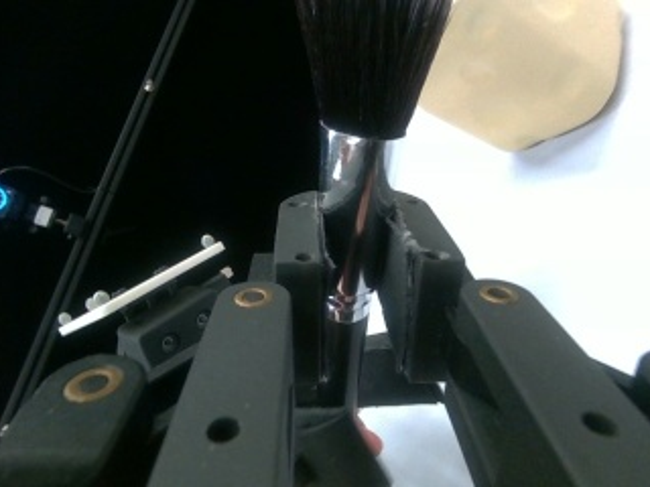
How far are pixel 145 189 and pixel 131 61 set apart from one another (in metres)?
0.301

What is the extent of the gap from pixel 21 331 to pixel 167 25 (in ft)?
2.693

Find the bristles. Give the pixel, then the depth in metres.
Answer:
(376, 61), 0.080 metres

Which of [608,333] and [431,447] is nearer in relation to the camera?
[608,333]

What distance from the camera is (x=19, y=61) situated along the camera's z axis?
3.110ft

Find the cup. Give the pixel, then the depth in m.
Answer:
[529,70], 0.219 m

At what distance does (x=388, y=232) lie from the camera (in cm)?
9.6

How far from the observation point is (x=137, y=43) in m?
1.027

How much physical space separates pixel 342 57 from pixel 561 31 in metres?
0.190

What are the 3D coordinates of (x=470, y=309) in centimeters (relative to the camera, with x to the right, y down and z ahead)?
(2.3, 1.0, 7.0)

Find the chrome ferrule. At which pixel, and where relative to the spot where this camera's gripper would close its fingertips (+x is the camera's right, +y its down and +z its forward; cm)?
[346,252], offset (-0.2, -0.4, -1.0)

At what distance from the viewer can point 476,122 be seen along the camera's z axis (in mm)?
266

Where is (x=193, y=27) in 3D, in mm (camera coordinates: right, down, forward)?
(-318, -526, 1063)

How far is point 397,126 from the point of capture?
0.290 feet

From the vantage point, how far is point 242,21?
1082 millimetres

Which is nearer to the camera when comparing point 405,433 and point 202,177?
point 405,433

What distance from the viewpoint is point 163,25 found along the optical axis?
1.040 metres

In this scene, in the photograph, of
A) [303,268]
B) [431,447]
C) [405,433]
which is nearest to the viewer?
[303,268]

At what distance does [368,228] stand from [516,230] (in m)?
0.205

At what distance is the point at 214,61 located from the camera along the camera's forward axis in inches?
42.55
